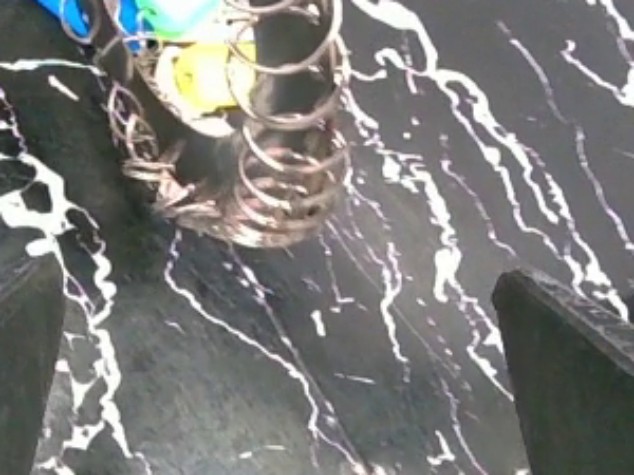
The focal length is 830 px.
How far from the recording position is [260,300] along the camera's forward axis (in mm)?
273

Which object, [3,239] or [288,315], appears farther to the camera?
[288,315]

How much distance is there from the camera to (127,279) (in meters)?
0.252

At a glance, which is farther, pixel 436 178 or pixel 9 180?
pixel 436 178

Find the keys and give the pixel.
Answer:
(214, 77)

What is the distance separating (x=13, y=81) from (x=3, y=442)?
0.521ft

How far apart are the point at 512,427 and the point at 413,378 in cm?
4.7

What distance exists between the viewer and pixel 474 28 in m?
0.359

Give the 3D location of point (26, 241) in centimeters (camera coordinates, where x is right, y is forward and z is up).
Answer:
(-8.5, 23.9, -0.1)

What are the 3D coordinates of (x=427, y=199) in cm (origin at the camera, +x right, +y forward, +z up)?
(4.3, 32.0, 1.5)

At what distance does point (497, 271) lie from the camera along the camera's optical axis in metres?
0.328

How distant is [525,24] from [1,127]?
0.793ft

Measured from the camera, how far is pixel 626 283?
0.365m

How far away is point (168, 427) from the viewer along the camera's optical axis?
0.810 feet

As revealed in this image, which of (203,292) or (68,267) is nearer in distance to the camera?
(68,267)

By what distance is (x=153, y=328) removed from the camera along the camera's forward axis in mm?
252

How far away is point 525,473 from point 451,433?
0.115 ft

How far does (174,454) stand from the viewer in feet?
0.806
